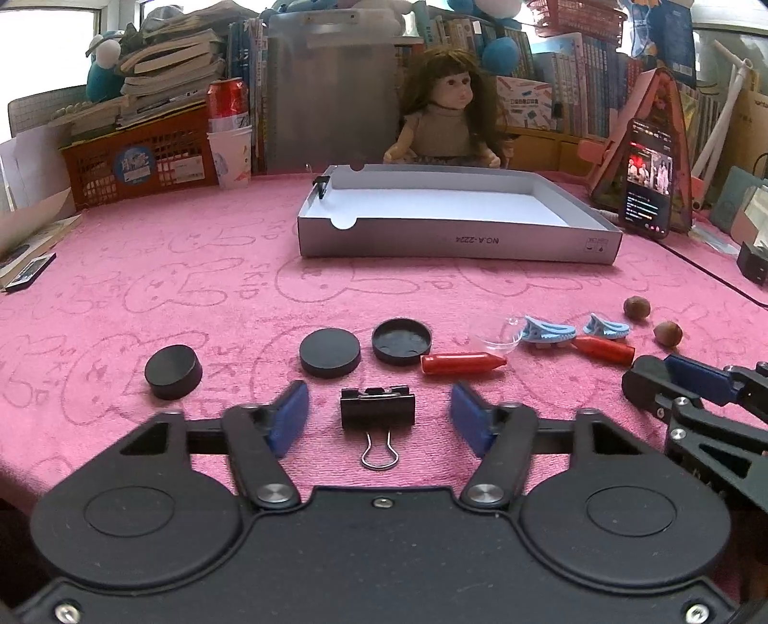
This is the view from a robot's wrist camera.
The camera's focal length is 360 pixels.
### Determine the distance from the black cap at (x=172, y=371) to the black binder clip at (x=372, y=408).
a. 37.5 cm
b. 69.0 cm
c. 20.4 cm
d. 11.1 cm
d

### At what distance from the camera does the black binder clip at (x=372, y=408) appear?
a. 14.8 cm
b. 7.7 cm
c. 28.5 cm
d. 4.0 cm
a

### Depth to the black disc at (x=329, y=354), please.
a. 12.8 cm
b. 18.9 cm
b

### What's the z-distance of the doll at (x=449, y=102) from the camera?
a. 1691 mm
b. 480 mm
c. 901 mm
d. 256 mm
b

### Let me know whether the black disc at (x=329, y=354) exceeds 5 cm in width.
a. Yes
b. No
b

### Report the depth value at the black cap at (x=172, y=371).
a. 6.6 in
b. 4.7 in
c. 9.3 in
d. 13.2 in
a

